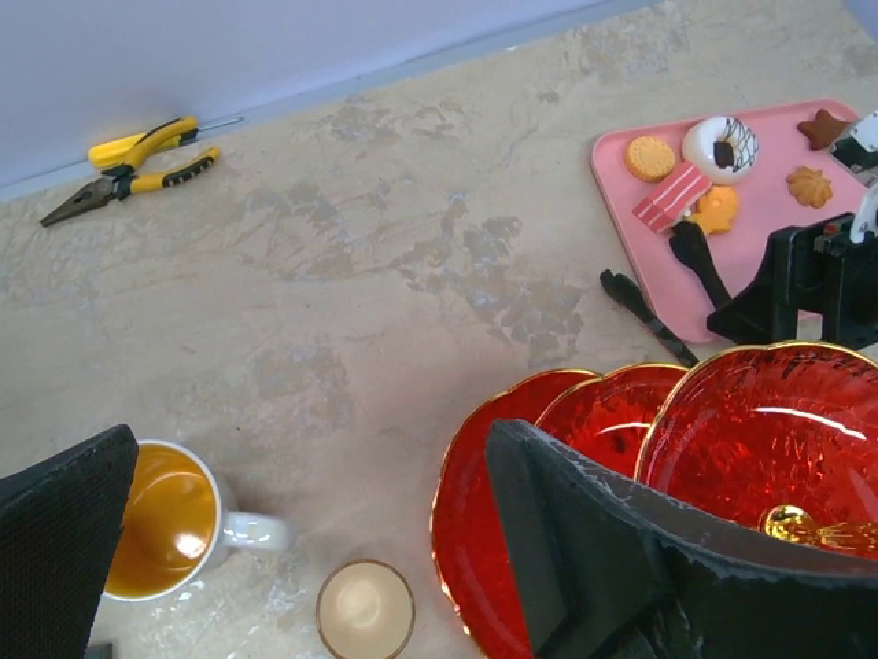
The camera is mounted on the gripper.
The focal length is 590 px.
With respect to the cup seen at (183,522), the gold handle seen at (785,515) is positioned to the right in the frame.
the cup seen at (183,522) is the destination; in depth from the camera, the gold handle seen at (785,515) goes farther
